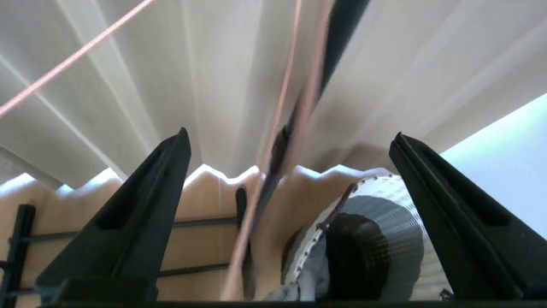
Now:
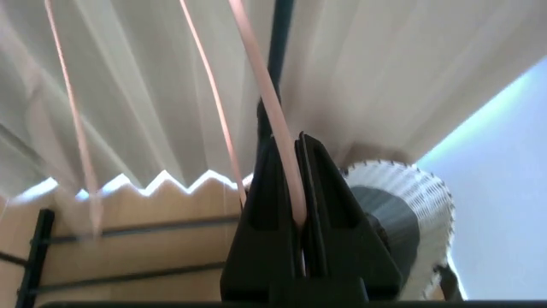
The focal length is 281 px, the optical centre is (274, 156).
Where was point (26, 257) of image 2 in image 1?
[4, 258]
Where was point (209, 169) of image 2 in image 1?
[204, 164]
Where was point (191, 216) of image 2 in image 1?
[184, 215]
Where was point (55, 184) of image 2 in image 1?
[33, 179]
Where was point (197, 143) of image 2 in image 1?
[191, 139]
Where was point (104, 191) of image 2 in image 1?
[89, 186]
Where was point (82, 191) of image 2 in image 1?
[64, 186]
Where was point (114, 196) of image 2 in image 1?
[99, 191]
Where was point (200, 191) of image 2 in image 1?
[193, 186]
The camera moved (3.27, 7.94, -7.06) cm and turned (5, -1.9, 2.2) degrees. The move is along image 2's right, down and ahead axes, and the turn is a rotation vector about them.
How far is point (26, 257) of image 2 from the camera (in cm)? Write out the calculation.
In image 1: (4, 258)
Lens distortion: small
Without the rotation = (4, 258) rotated by (-5, 1.9, -2.2) degrees = (16, 293)
Disparity in y = 293 - 257 = 36 px
Pixels from centre = 293 - 156 = 137 px
Depth = (focal length * move down - pixels from centre * move ahead) / disparity = (281 * 7.94 - 137 * (-7.06)) / 36 = (2231.14 - (-967.22)) / 36 = 3198.36 / 36 = 88.8 cm
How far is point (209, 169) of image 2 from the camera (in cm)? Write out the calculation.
In image 1: (204, 164)
Lens distortion: small
Without the rotation = (204, 164) rotated by (-5, 1.9, -2.2) degrees = (214, 191)
Disparity in y = 191 - 169 = 22 px
Pixels from centre = 191 - 156 = 35 px
Depth = (focal length * move down - pixels from centre * move ahead) / disparity = (281 * 7.94 - 35 * (-7.06)) / 22 = (2231.14 - (-247.1)) / 22 = 2478.24 / 22 = 112.6 cm
